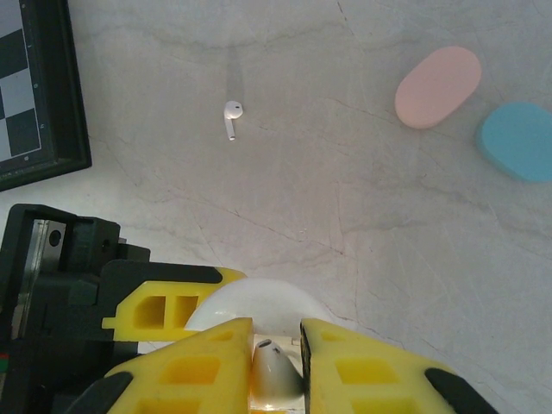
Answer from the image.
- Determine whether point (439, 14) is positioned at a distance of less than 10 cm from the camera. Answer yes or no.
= no
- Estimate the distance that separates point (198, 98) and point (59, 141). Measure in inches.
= 5.5
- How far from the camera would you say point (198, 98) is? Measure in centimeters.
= 31.5
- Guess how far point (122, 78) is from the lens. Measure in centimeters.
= 34.1
